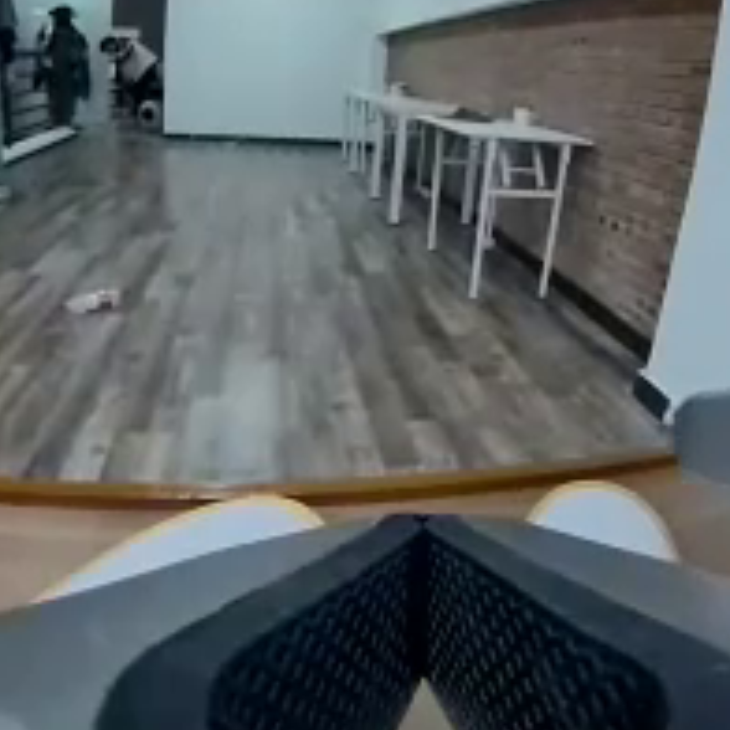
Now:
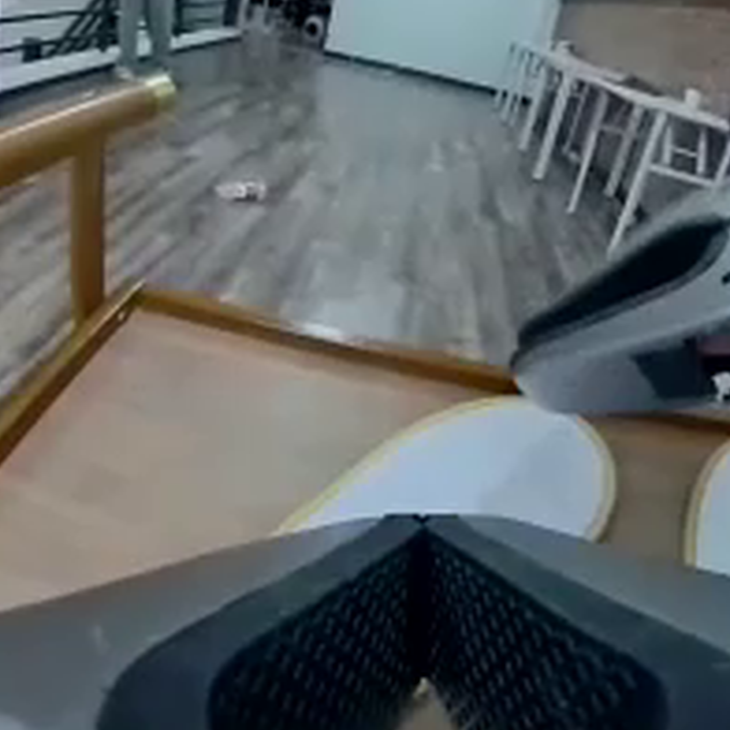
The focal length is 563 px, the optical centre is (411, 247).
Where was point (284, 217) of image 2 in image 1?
[143, 320]
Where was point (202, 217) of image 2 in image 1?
[58, 338]
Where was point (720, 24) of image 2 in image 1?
[535, 41]
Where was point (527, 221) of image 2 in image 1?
[390, 267]
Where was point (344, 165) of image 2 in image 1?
[198, 251]
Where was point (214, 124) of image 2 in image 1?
[58, 234]
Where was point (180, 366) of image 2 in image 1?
out of view
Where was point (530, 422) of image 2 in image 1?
hidden
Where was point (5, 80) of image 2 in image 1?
out of view
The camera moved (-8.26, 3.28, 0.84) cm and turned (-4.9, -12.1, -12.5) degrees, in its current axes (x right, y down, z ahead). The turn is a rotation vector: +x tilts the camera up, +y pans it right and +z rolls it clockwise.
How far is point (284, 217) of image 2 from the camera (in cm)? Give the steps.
Match in image 1: (143, 320)
Lens distortion: too large to triangulate
Estimated depth ≈ 213.8 cm
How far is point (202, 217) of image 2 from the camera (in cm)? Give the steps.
Match in image 1: (58, 338)
Lens distortion: too large to triangulate
Estimated depth ≈ 197.2 cm
